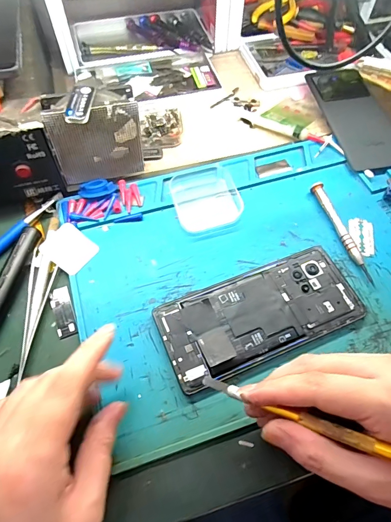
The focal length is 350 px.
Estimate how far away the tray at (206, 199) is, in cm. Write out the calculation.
Edges: (174, 208), (237, 189)
Physical span across the line of sight ≈ 6.5 cm
Span in the image = √((237 - 174)² + (208 - 189)²) = 66 px
Depth = focal length · physical span / span in the image = 350 · 6.5 / 66 = 34.5 cm
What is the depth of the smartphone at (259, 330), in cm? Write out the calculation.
Edges: (167, 356), (344, 277)
Physical span across the line of sight ≈ 15.8 cm
Span in the image = √((344 - 167)² + (356 - 277)²) = 194 px
Depth = focal length · physical span / span in the image = 350 · 15.8 / 194 = 28.5 cm
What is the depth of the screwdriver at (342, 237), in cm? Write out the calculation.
Edges: (316, 183), (372, 284)
Physical span across the line of sight ≈ 10.9 cm
Span in the image = √((372 - 316)² + (284 - 183)²) = 115 px
Depth = focal length · physical span / span in the image = 350 · 10.9 / 115 = 33.2 cm
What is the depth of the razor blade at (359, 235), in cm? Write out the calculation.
Edges: (360, 218), (364, 256)
Physical span across the line of sight ≈ 3.6 cm
Span in the image = √((364 - 360)² + (256 - 218)²) = 38 px
Depth = focal length · physical span / span in the image = 350 · 3.6 / 38 = 33.2 cm
